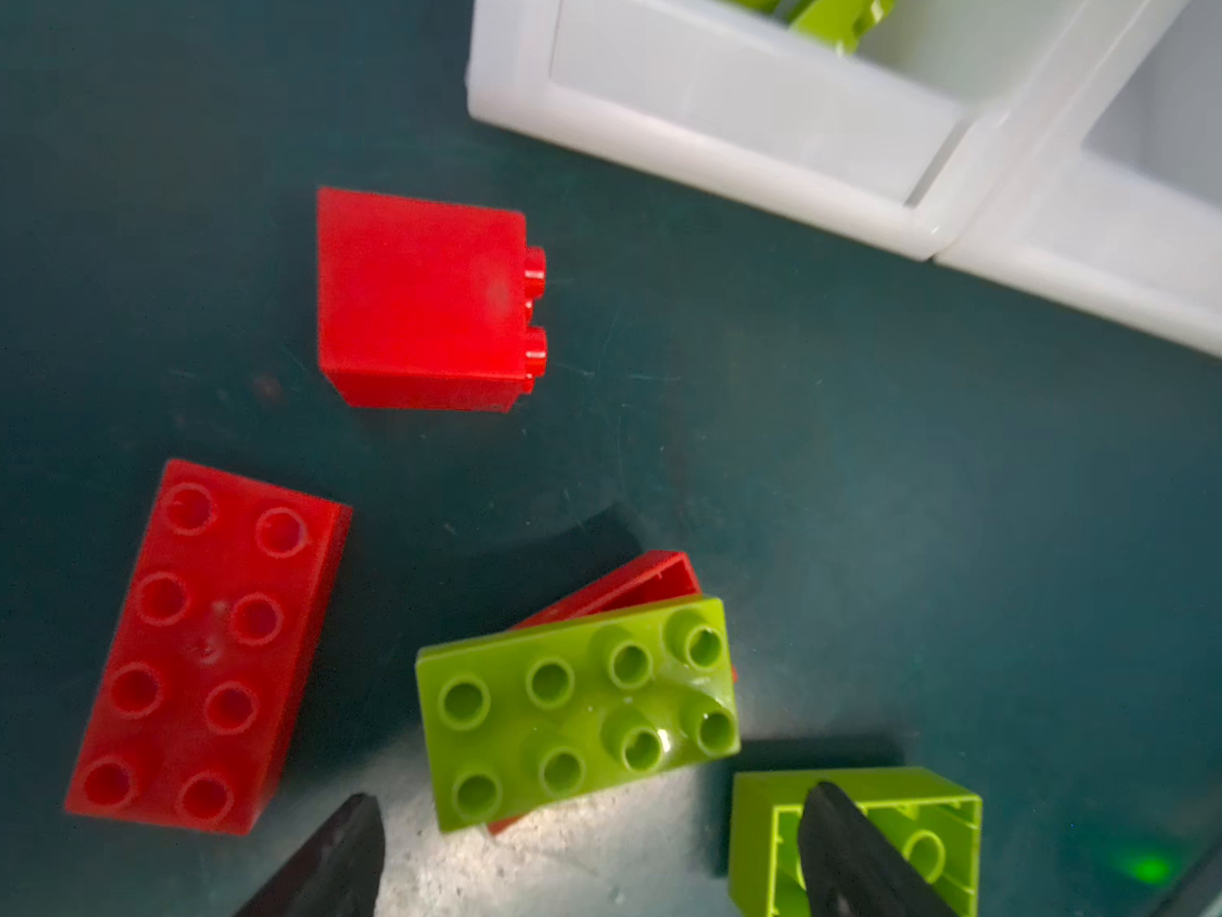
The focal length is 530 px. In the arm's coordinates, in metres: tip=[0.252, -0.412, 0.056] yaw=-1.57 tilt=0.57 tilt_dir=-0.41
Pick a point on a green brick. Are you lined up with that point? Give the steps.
Green brick: at (559, 710)
Going straight down, the gripper lands at: (566, 787)
Error right in the image ≈ -0.001 m
Error up in the image ≈ 0.013 m
Image right, in the arm's axes = (cos(yaw), sin(yaw)) = (cos(-1.57), sin(-1.57)) = (0.001, -1.000)
Image up, in the arm's axes = (-sin(yaw), cos(yaw)) = (1.000, 0.001)
Move = error right · image right + error up · image up = -0.001 · (0.001, -1.000) + 0.013 · (1.000, 0.001) = (0.013, 0.001) m
Target = tip + move = (0.252, -0.412) + (0.013, 0.001) = (0.265, -0.411) m
Length of the move = √(0.013² + 0.001²) = 0.013 m
Lined up (within 0.02 m)? 0.013 < 0.02, so yes
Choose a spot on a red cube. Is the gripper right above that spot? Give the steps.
Red cube: at (188, 736)
Going straight down, the gripper lands at: (566, 787)
Error right in the image ≈ -0.070 m
Error up in the image ≈ 0.010 m
Image right, in the arm's axes = (cos(yaw), sin(yaw)) = (cos(-1.57), sin(-1.57)) = (0.001, -1.000)
Image up, in the arm's axes = (-sin(yaw), cos(yaw)) = (1.000, 0.001)
Move = error right · image right + error up · image up = -0.070 · (0.001, -1.000) + 0.010 · (1.000, 0.001) = (0.010, 0.070) m
Target = tip + move = (0.252, -0.412) + (0.010, 0.070) = (0.262, -0.342) m
Length of the move = √(0.010² + 0.070²) = 0.071 m
Lined up (within 0.02 m)? 0.071 ≥ 0.02, so no
